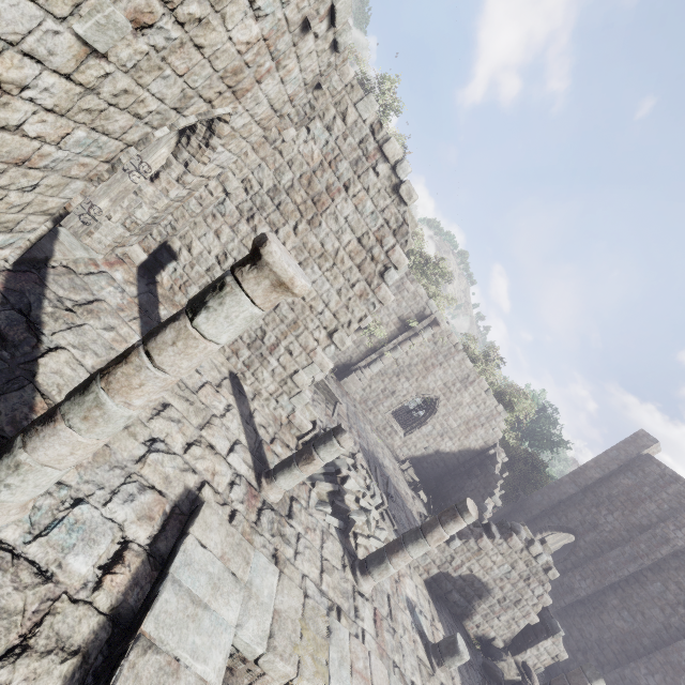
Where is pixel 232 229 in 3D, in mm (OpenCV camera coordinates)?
(-2795, -2877, 8727)

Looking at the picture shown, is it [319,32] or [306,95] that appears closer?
[319,32]

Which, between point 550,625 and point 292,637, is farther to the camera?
point 550,625

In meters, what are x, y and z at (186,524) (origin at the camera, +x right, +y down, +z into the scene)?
(-2.33, 2.73, 5.12)

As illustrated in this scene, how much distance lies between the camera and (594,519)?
2227 cm

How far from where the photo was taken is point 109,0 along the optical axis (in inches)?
124

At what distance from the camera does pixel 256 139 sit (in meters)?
7.86

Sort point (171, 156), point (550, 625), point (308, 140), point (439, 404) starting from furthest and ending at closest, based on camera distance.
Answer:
point (439, 404) → point (550, 625) → point (308, 140) → point (171, 156)

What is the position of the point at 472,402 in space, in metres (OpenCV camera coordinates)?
(7.94, 3.69, 20.91)

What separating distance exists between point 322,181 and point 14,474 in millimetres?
7936

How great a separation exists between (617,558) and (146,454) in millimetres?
26572

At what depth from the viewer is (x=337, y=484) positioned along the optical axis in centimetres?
994

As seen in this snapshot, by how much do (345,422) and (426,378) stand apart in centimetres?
689

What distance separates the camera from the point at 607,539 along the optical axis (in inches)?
835

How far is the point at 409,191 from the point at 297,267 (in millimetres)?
6658

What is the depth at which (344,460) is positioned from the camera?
10.5 metres

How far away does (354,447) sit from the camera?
14.7 meters

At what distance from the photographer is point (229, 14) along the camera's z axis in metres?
4.25

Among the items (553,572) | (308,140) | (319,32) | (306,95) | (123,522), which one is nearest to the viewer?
(123,522)

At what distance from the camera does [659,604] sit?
18.3 metres

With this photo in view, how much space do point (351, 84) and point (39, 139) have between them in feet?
21.9

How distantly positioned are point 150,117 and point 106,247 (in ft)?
11.9

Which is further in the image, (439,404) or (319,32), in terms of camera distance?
(439,404)
